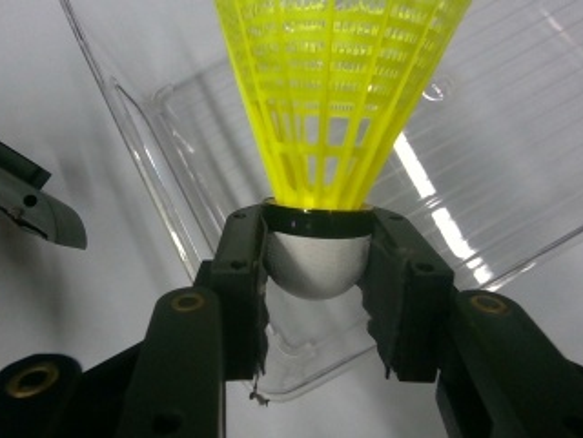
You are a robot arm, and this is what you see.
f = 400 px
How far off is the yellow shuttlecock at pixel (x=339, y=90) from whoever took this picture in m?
0.067 meters
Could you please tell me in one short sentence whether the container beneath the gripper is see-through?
Yes, the container beneath the gripper is see-through.
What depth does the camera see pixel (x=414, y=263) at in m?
0.070 meters
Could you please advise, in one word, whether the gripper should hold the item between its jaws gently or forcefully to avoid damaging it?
Gently.
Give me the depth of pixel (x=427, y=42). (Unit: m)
0.066 meters
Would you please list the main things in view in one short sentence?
I can see a yellow shuttlecock, dark gripper jaws, a clear plastic tray and part of another dark object at the left edge.
